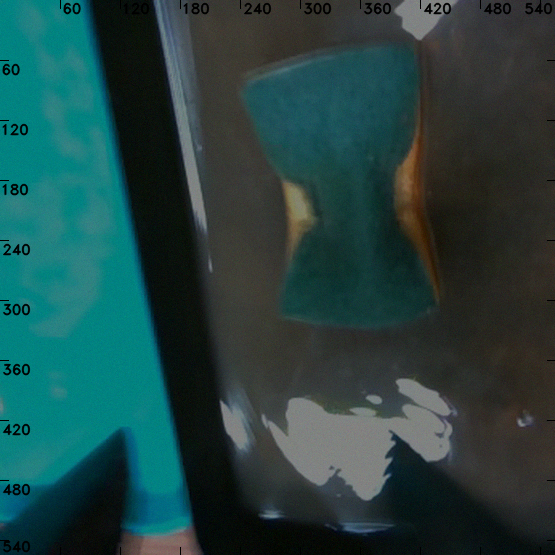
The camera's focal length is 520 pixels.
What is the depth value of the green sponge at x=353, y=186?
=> around 17.8 centimeters
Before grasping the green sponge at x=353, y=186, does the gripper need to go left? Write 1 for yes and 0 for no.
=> 0
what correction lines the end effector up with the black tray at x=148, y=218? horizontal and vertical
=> left: 4.0 centimeters, up: 0.6 centimeters
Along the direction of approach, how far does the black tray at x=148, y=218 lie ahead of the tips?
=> around 11.0 centimeters
